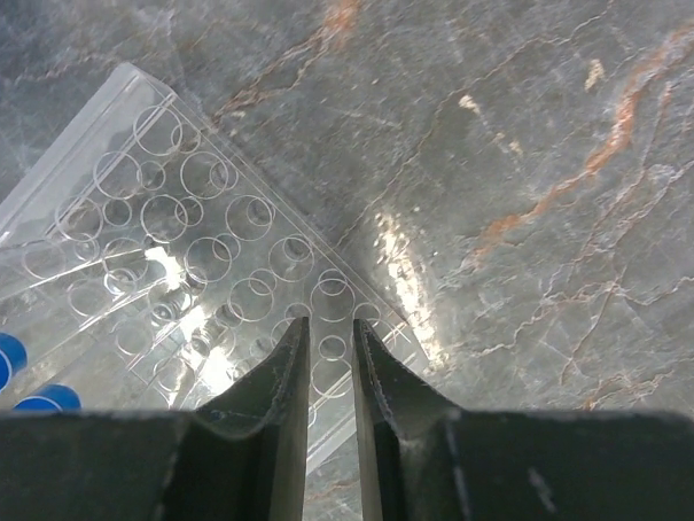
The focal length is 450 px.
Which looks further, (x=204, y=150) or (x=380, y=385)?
(x=204, y=150)

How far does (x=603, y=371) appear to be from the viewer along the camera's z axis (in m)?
0.189

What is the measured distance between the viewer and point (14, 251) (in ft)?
0.562

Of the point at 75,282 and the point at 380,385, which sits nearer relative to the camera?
the point at 380,385

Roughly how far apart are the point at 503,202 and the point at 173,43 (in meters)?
0.137

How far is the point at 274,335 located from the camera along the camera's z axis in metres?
0.181

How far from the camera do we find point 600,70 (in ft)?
0.553

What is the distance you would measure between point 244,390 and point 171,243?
0.339 feet

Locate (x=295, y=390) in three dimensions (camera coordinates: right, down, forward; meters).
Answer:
(-0.010, 0.026, 0.089)

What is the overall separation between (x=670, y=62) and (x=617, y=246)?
0.070 metres

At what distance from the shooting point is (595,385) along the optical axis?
0.624 ft

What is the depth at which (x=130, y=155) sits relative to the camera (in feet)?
0.547

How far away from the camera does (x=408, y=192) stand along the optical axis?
6.84 inches

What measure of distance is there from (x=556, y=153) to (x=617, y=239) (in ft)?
0.142

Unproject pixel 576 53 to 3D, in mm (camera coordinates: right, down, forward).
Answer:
(85, -77, 167)

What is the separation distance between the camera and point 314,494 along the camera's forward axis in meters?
0.195

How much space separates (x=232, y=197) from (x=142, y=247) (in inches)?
1.59

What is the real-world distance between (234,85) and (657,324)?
0.639 ft

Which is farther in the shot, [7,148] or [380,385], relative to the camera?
[7,148]

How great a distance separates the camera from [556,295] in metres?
0.183

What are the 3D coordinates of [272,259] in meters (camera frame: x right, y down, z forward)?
(-0.029, 0.000, 0.175)
